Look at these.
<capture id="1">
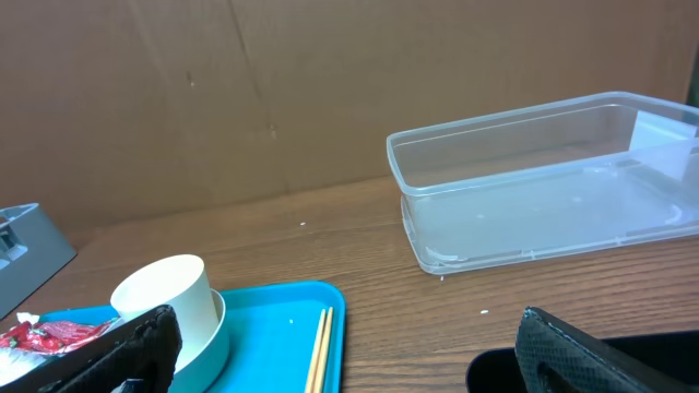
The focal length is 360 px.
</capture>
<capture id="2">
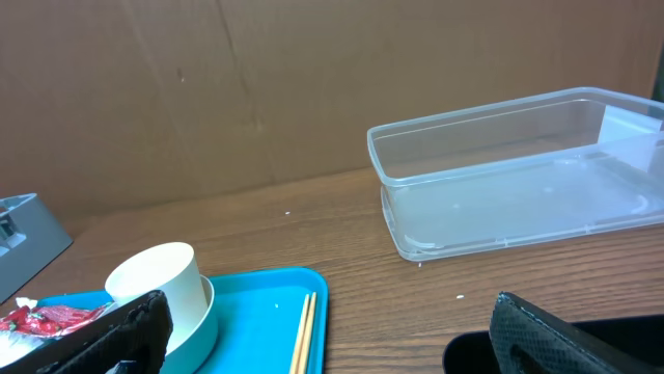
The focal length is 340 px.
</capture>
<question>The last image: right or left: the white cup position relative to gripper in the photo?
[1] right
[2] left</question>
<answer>2</answer>
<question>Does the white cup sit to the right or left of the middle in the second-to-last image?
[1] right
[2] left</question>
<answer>2</answer>
